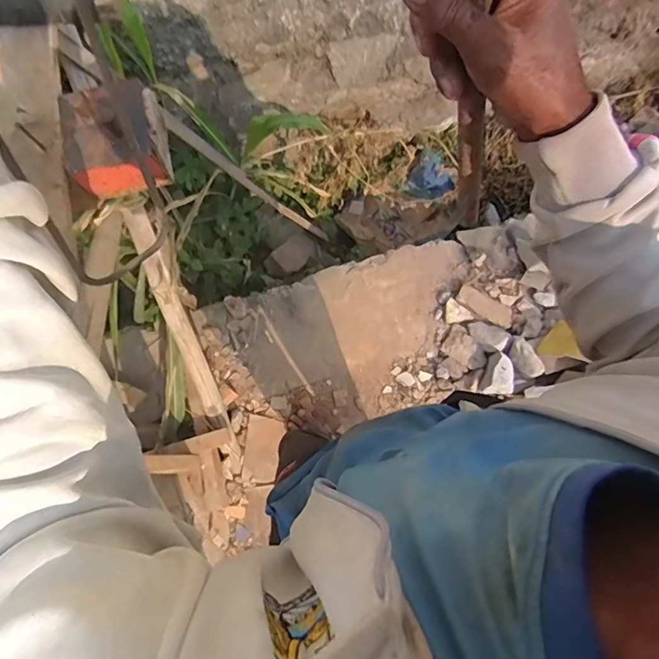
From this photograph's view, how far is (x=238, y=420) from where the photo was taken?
4.670 ft

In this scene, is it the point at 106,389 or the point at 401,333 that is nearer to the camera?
the point at 106,389

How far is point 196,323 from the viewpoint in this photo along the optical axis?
1489 millimetres

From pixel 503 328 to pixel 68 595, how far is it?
1426 mm

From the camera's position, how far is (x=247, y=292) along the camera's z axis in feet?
6.46

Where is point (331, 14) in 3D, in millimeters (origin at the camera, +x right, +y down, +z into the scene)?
(5, -921, 1418)

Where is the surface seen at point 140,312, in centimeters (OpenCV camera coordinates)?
(-58.0, -5.1, 148.8)

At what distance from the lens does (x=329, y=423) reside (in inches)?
56.82

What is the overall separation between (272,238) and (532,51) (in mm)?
1822

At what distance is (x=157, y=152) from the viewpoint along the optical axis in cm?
52.9

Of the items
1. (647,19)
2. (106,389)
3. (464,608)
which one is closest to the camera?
(464,608)

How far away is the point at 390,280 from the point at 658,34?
1467 mm

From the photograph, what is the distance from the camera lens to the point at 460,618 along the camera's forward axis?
6.67 inches

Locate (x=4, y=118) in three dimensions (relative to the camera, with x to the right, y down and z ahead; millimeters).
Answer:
(-355, -230, 528)

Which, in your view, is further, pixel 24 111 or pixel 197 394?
pixel 197 394

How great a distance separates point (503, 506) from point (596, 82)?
242.3cm

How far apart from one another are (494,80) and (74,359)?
0.971 feet

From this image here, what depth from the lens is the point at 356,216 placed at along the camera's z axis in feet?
6.63

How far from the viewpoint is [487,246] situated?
1556 millimetres

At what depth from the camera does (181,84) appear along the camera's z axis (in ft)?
4.96

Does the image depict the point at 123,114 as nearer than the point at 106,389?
No

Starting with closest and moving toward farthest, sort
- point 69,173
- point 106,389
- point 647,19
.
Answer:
point 106,389, point 69,173, point 647,19

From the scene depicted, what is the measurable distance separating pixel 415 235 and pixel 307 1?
939 millimetres
